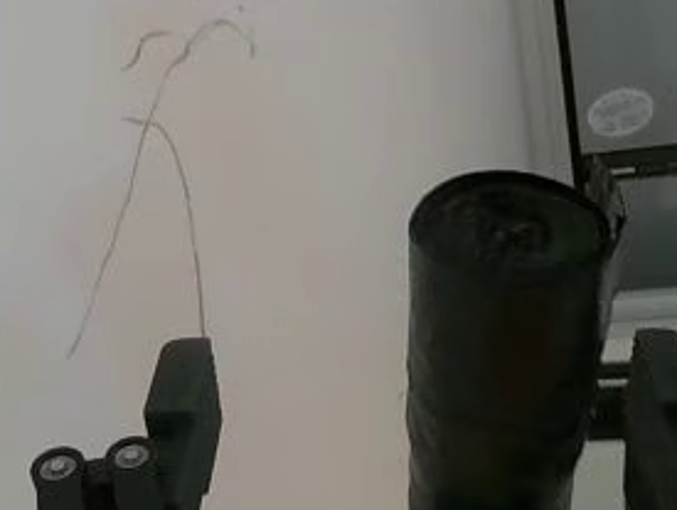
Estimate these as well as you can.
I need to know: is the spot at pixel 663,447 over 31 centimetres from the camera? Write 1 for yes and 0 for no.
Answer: 0
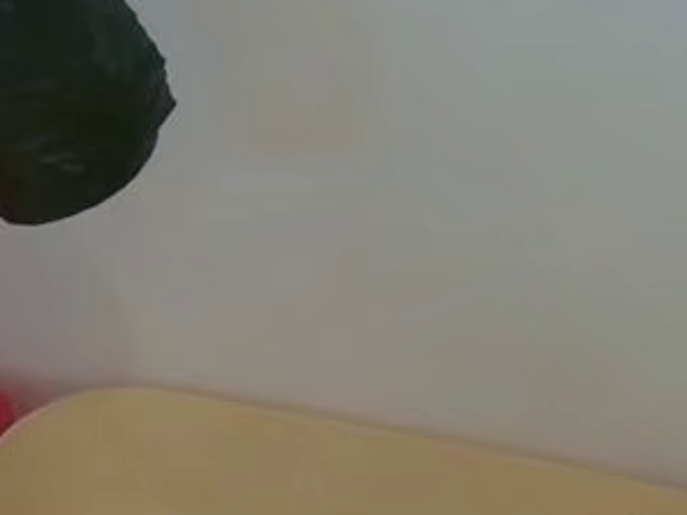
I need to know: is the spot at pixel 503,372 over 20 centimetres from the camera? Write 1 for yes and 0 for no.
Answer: 1
